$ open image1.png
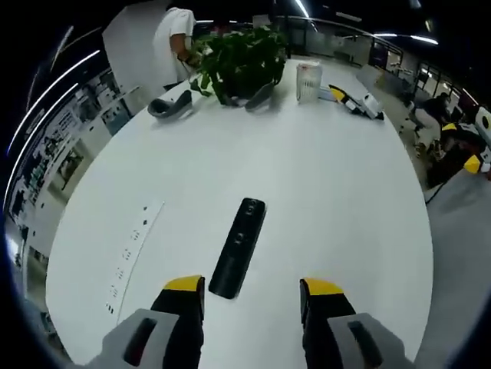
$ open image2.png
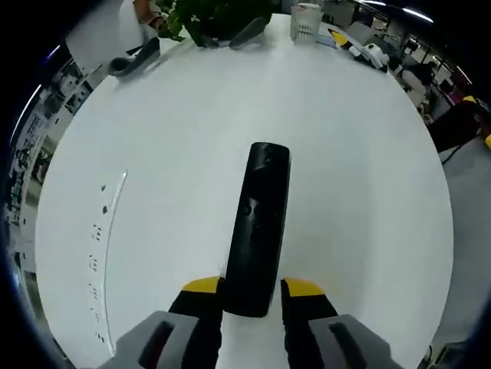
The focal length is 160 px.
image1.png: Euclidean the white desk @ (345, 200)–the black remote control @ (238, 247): 19.2 cm
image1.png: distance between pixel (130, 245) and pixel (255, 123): 39.7 cm
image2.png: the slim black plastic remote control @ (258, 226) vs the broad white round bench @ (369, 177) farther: The broad white round bench
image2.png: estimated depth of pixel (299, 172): 15.7 cm
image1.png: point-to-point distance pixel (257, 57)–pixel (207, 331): 61.7 cm
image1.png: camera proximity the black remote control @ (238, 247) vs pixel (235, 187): The black remote control @ (238, 247)
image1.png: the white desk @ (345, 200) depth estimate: 24.8 cm
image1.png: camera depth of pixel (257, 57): 34.2 cm
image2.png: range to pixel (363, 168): 16.0 cm
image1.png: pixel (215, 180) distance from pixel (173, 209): 9.5 cm
